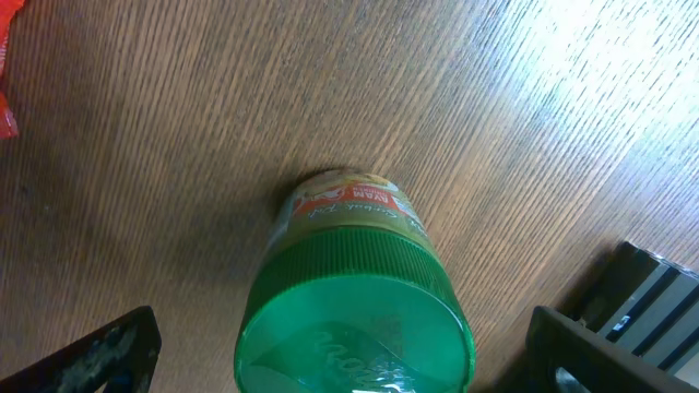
the spot at column 267, row 87 farther than the spot at column 338, row 254 by ... 5.5 cm
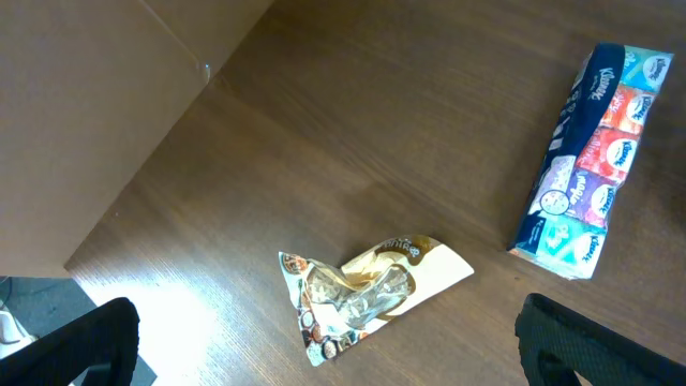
the spot at column 124, row 229 farther than the spot at column 630, row 349 by ... 47.7 cm
